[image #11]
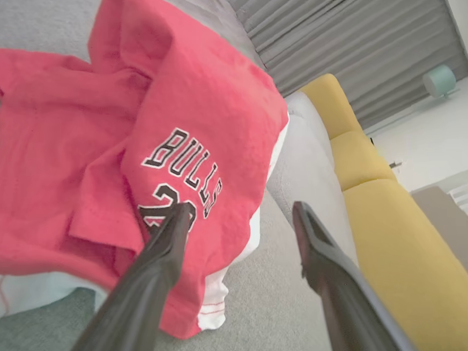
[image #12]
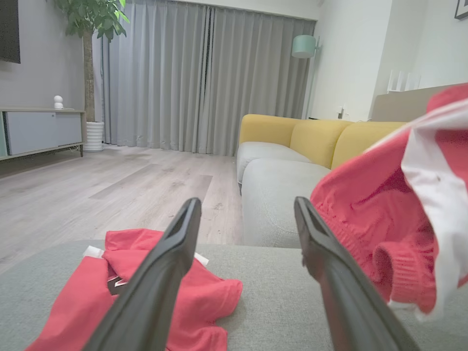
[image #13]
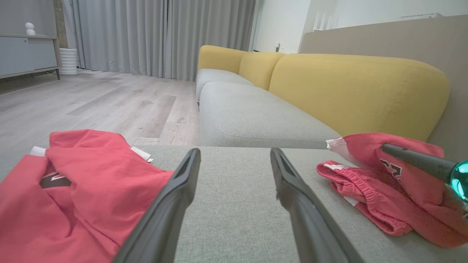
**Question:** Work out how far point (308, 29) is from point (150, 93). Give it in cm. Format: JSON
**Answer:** {"result_cm": 184.9}

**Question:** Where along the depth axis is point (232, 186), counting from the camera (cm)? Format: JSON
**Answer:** {"result_cm": 28.0}

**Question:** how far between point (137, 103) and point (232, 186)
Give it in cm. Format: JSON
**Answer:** {"result_cm": 176.8}

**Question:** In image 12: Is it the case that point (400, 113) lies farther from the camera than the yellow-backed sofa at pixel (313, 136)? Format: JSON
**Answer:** {"result": false}

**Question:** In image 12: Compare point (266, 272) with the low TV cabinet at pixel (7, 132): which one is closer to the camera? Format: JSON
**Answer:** {"result": "point (266, 272)"}

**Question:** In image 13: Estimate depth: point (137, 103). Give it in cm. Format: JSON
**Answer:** {"result_cm": 172.0}

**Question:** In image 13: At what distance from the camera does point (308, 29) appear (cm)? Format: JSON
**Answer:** {"result_cm": 165.3}

